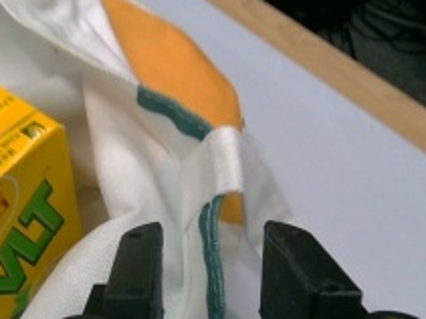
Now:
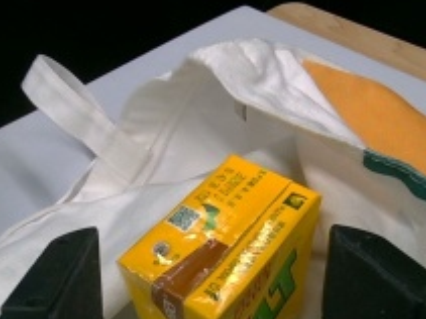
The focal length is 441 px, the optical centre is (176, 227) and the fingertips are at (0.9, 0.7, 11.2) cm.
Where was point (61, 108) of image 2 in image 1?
out of view
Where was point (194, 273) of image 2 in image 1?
out of view
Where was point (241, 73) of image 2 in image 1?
out of view
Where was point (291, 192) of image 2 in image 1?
[32, 121]
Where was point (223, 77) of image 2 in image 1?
out of view
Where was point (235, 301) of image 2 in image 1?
out of view
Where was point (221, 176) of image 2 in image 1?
out of view
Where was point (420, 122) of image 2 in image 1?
[207, 70]
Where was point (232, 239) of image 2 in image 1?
out of view
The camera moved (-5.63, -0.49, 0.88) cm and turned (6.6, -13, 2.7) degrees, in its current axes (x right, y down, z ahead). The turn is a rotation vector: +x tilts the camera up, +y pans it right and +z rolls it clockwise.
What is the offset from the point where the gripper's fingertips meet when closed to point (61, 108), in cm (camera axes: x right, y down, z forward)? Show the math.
In image 1: out of view, so can't triangulate
Estimated depth ≈ 26.4 cm
Right of the camera = (x - centre x) · depth / focal length = (61 - 176) · 26.4 / 441 = -6.9 cm
Down from the camera = (y - centre y) · depth / focal length = (108 - 227) · 26.4 / 441 = -7.1 cm
Offset = (right, down, depth) - fingertips = (-6.9, -7.1, 26.4) - (0.9, 0.7, 11.2) = (-7.8, -7.8, 15.2) cm
Would the fingertips close on that exact spot? no
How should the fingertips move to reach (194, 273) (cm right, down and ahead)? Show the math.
In image 1: out of view, so can't triangulate
Estimated depth ≈ 14.0 cm
Right of the camera = (x - centre x) · depth / focal length = (194 - 176) · 14.0 / 441 = 0.6 cm
Down from the camera = (y - centre y) · depth / focal length = (273 - 227) · 14.0 / 441 = 1.5 cm
Offset = (right, down, depth) - fingertips = (0.6, 1.5, 14.0) - (0.9, 0.7, 11.2) = (-0.3, 0.8, 2.8) cm
Would the fingertips close on that exact spot? no
